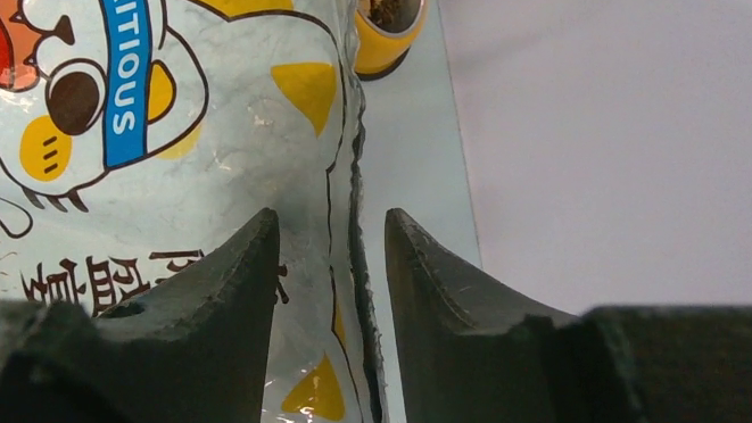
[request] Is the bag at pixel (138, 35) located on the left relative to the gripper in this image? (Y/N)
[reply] Y
